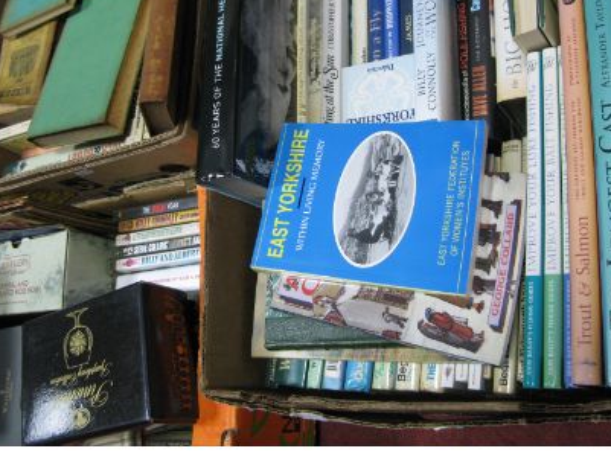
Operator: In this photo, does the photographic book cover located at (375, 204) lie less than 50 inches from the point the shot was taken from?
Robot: yes
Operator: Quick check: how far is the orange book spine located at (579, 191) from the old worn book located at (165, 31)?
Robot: about 16.5 inches
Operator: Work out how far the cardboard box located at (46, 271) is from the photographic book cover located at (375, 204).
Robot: about 15.3 inches
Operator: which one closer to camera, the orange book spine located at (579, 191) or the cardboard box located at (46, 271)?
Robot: the orange book spine
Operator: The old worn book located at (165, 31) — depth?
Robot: about 37.6 inches
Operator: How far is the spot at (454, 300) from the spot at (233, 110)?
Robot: about 9.6 inches
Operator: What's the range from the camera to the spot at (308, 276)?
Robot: about 32.3 inches
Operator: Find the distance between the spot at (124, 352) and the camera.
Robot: about 35.6 inches
